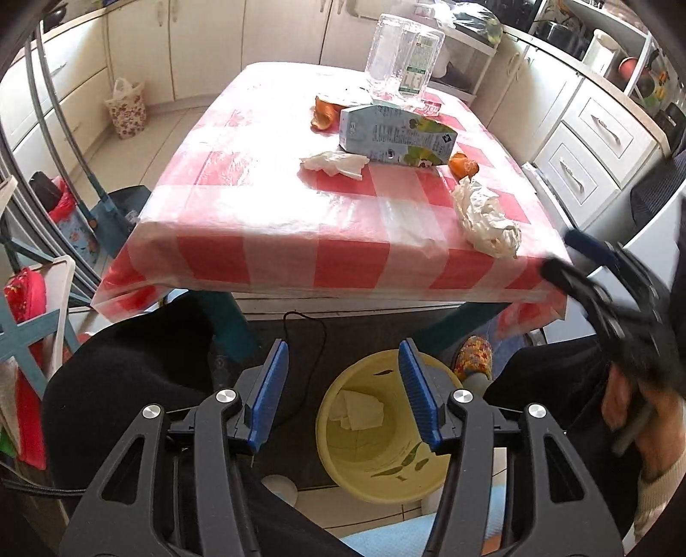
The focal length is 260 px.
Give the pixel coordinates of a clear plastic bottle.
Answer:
[403, 64]

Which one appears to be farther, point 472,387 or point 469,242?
point 472,387

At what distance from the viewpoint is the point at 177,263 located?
18.7 centimetres

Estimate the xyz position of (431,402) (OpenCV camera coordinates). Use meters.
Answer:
(0.029, 0.040, 0.075)

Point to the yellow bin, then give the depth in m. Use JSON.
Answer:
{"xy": [386, 484], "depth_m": 0.305}

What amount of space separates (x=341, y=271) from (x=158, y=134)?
1.263 m

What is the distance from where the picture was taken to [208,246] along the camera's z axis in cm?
18.0

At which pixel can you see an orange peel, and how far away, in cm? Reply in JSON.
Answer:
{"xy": [463, 165], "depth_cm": 27.0}

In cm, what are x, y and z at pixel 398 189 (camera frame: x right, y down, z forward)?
(5.5, -8.8, 24.4)

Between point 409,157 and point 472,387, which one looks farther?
point 472,387

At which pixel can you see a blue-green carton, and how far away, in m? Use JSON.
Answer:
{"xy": [395, 137], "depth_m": 0.247}

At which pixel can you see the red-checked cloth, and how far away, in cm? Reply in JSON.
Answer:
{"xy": [279, 240], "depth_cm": 18.6}

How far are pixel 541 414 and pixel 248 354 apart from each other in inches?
21.22

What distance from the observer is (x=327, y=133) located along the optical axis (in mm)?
278

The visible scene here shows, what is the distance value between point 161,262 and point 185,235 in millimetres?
38

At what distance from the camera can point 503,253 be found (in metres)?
0.212

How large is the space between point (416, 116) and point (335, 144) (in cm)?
9.5

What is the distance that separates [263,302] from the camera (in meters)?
0.611

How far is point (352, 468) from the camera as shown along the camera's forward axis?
0.406m

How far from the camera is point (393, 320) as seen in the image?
2.147 feet

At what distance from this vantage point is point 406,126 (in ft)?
0.781

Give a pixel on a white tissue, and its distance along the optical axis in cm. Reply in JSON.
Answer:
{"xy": [358, 411], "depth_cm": 50.6}

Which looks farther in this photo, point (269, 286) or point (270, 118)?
point (270, 118)
